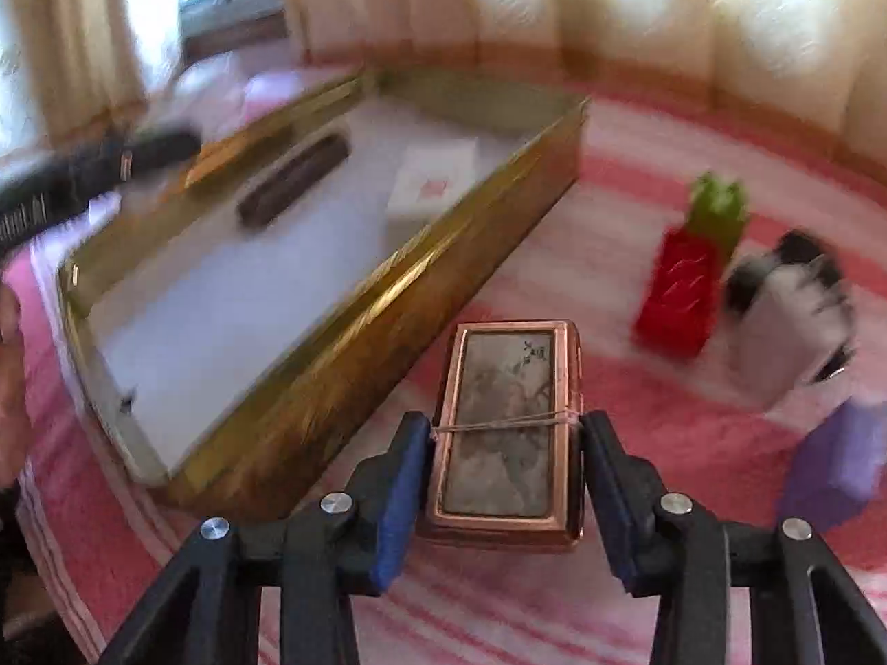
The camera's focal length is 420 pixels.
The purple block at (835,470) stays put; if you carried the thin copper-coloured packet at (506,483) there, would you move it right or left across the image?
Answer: Right
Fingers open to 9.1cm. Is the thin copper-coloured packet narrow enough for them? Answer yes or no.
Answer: Yes
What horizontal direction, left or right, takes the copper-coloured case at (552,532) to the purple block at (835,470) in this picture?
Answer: Right
